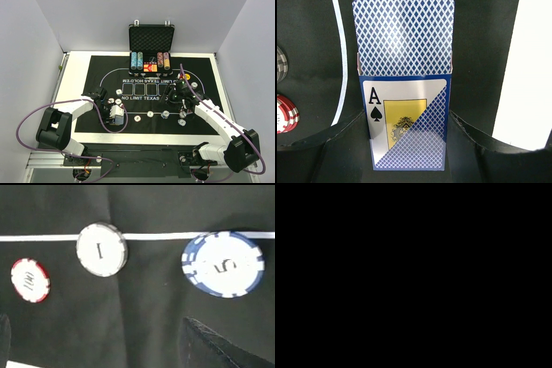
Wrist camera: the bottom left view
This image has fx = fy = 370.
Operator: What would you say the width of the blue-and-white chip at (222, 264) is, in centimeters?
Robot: 4.8 centimeters
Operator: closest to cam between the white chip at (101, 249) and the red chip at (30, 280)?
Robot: The white chip is closer to the camera.
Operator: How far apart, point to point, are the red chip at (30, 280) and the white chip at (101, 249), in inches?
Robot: Straight line: 3.2 inches.
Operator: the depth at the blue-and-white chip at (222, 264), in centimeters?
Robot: Somewhere near 21.4 centimeters.
